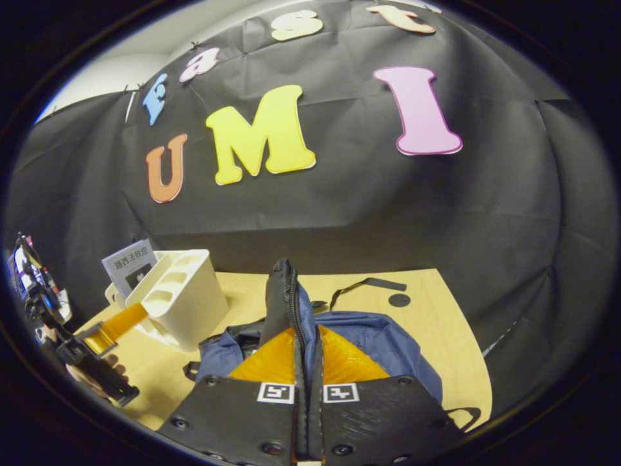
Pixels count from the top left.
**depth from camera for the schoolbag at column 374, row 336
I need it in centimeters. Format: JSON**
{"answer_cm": 31}

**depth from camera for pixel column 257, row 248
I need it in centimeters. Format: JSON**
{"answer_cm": 67}

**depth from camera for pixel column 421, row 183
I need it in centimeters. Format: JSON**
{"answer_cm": 45}

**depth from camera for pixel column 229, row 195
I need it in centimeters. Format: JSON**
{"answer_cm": 65}

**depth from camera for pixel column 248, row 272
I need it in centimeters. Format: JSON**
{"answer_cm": 73}

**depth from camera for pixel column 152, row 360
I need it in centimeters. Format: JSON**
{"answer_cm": 30}

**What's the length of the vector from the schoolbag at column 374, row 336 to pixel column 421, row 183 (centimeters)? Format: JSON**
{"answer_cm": 39}

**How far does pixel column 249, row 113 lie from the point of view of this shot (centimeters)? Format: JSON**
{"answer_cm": 54}

